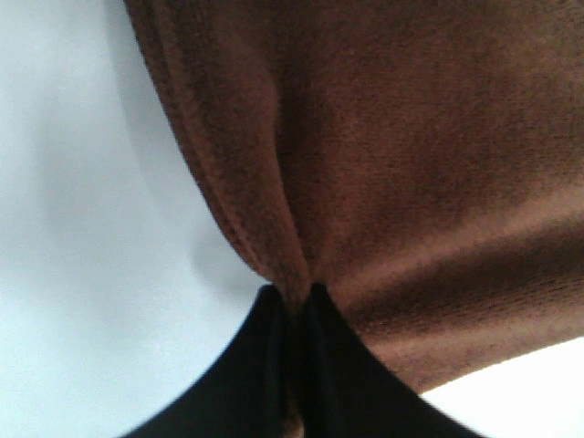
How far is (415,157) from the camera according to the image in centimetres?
13.2

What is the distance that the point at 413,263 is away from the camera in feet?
0.454

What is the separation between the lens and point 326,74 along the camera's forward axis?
121 millimetres

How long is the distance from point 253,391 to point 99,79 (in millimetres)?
90

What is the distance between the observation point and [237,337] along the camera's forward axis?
90mm

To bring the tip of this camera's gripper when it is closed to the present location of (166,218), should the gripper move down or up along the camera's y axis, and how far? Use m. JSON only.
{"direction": "up", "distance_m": 0.026}

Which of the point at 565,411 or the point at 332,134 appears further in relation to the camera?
the point at 565,411

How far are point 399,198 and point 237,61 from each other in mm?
60

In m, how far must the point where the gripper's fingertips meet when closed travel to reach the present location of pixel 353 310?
0.026

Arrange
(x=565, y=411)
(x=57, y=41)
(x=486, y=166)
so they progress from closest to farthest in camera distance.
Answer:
(x=57, y=41) → (x=486, y=166) → (x=565, y=411)

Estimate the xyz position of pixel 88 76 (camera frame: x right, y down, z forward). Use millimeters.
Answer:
(-52, -32, 118)

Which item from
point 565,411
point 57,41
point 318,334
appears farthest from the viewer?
point 565,411

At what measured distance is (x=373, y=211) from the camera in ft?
0.434

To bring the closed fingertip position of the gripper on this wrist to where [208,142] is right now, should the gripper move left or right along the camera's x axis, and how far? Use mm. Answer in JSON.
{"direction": "left", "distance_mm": 21}

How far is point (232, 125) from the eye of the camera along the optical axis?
0.382ft

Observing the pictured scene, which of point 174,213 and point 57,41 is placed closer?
point 57,41

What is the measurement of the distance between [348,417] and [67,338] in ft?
0.364

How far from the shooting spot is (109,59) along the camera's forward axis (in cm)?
11.8

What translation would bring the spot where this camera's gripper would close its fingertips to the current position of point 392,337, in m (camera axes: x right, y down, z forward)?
(0.033, 0.012, 0.022)

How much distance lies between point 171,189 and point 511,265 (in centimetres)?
10.9

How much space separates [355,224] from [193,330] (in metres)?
0.067

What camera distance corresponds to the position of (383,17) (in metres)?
0.124

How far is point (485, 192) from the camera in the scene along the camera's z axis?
13.5 centimetres

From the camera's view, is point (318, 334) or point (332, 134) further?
point (332, 134)

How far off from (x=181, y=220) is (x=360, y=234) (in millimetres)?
55

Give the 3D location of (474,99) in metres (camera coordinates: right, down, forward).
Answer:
(0.053, -0.028, 0.130)

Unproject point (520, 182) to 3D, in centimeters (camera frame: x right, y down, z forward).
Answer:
(6.9, -0.5, 13.5)
